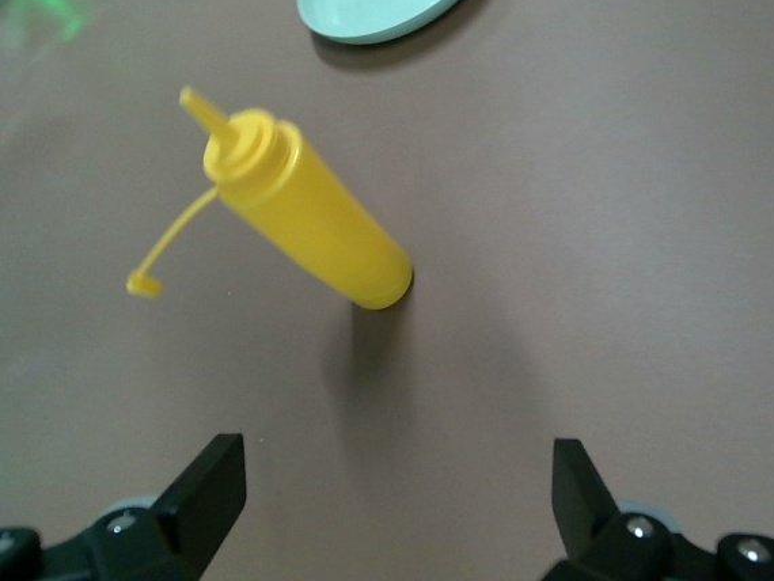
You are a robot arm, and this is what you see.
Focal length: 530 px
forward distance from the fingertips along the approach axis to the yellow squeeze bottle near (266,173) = 3.2 inches.
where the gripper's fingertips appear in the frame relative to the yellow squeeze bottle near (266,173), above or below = Below.
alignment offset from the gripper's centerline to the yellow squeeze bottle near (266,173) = 2.5 inches to the left, then 3.5 inches up.
